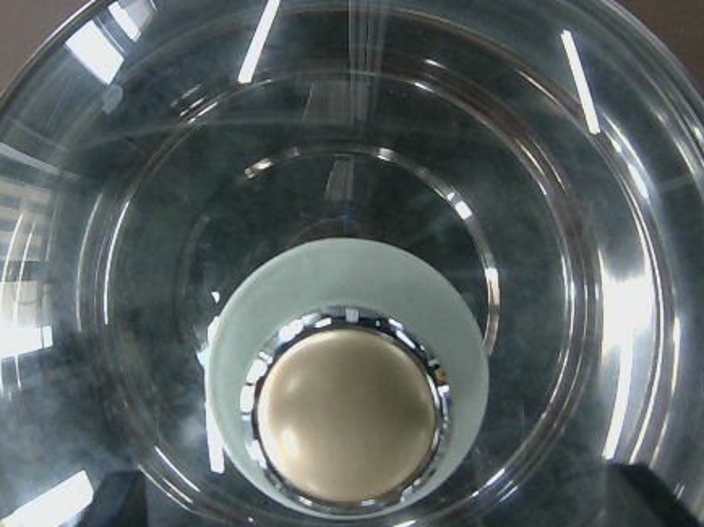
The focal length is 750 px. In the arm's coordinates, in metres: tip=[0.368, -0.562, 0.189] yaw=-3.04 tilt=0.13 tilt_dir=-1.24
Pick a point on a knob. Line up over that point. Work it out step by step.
Knob: pixel (351, 420)
Spot straight below the gripper: (370, 484)
Offset right in the image ~ -0.004 m
Offset up in the image ~ 0.017 m
Image right, in the arm's axes = (cos(yaw), sin(yaw)) = (cos(-3.04), sin(-3.04)) = (-0.995, -0.101)
Image up, in the arm's axes = (-sin(yaw), cos(yaw)) = (0.101, -0.995)
Move = offset right * image right + offset up * image up = -0.004 * (-0.995, -0.101) + 0.017 * (0.101, -0.995) = (0.006, -0.017) m
Target = tip + move = (0.368, -0.562) + (0.006, -0.017) = (0.374, -0.579) m
Distance to move = sqrt(0.006**2 + (-0.017)**2) = 0.018 m
Lined up before moving (within 0.02 m)? 0.018 < 0.02, so yes
